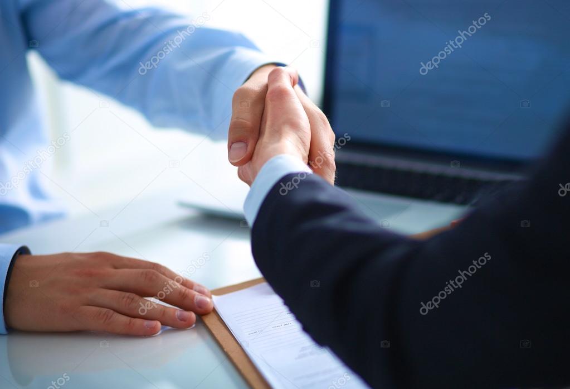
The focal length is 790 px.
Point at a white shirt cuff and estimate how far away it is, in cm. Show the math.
Position in the image: (271, 179)
Edges: (243, 211), (296, 157)
Apparent size = √((296 - 243)² + (211 - 157)²) = 76 px
Physical size ≈ 7.0 cm
Distance from the camera = focal length · physical size / apparent size = 790 · 7.0 / 76 = 72.8 cm
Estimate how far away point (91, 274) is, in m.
0.908
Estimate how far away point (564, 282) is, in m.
0.601
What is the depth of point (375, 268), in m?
0.650
